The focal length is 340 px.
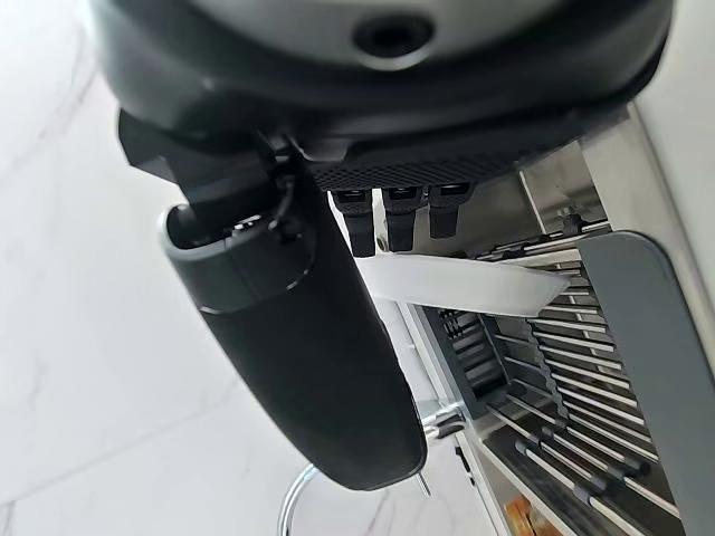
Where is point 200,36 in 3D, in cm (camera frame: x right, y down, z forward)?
(-1.9, -2.9, 4.0)

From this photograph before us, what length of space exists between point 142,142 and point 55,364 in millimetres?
620

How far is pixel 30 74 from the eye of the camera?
501mm

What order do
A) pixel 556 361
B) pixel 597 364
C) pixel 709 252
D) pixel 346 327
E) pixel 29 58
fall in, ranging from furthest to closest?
1. pixel 29 58
2. pixel 556 361
3. pixel 597 364
4. pixel 709 252
5. pixel 346 327

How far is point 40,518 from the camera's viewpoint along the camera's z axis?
0.483 m

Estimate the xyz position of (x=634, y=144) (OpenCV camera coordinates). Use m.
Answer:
(0.099, -0.048, 0.119)

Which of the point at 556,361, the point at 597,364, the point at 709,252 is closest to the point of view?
the point at 709,252

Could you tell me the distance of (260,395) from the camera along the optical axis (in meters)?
0.073

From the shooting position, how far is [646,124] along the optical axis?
0.372 feet

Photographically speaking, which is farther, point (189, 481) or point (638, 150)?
point (189, 481)

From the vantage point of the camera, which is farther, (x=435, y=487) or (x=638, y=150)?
(x=435, y=487)

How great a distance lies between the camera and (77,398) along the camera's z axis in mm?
496

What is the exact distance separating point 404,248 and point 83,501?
642 mm

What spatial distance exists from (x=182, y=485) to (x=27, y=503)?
0.222 meters

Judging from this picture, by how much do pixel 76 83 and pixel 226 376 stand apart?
50.8 centimetres

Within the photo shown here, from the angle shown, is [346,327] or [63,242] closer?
[346,327]

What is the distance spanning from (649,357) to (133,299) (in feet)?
1.948

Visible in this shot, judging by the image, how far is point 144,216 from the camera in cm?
51.6

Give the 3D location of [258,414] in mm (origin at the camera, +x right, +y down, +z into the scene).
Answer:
(-156, 217, 534)

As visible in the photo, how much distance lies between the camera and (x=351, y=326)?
7.0 cm

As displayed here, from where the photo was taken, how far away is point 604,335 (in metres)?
0.249

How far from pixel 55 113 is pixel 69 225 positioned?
0.173m

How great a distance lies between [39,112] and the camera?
19.75 inches
